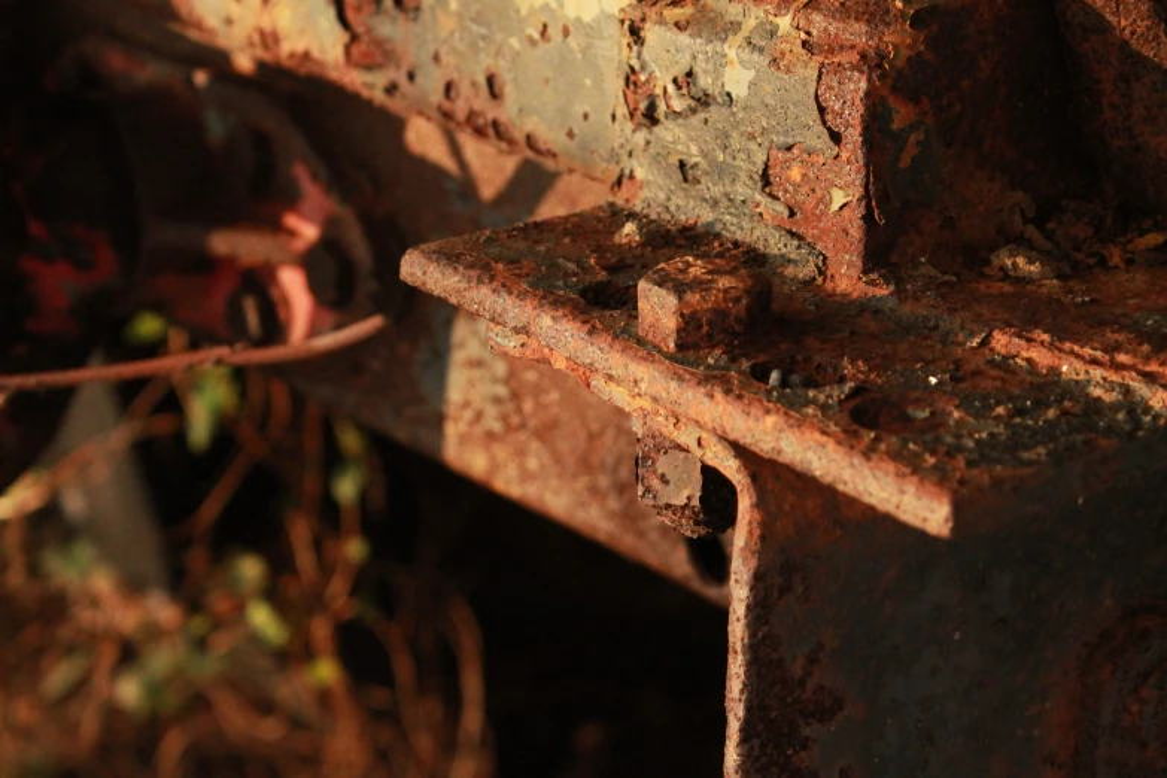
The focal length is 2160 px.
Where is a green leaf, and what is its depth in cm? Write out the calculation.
Position in the image: (209, 406)
Edges: (193, 452), (224, 367)
Size in the image = sqrt((224 - 193)^2 + (452 - 367)^2) = 90 px
True size ≈ 3.6 cm
Distance from the camera = focal length * true size / size in the image = 2160 * 3.6 / 90 = 86.4 cm
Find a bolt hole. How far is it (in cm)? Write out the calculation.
Position in the image: (896, 413)
Edges: (847, 410), (948, 418)
Size in the image = sqrt((948 - 847)^2 + (418 - 410)^2) = 101 px
True size ≈ 1.6 cm
Distance from the camera = focal length * true size / size in the image = 2160 * 1.6 / 101 = 34.2 cm
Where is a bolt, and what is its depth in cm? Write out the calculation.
Position in the image: (701, 303)
Edges: (638, 312), (769, 292)
Size in the image = sqrt((769 - 638)^2 + (312 - 292)^2) = 133 px
True size ≈ 2.1 cm
Distance from the camera = focal length * true size / size in the image = 2160 * 2.1 / 133 = 34.1 cm
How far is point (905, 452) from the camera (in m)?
0.32
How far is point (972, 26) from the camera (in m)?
0.37
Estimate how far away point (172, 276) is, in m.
0.55
